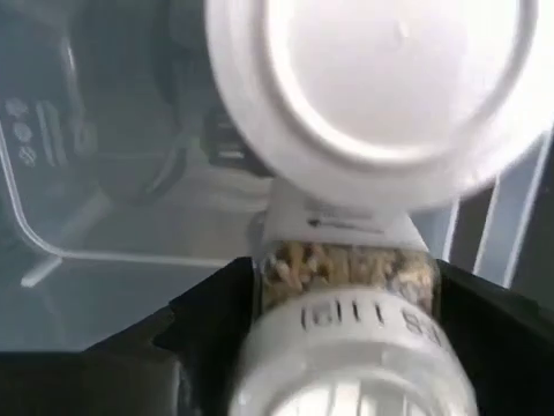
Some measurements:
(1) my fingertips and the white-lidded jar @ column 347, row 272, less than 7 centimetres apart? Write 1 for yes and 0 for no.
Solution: 1
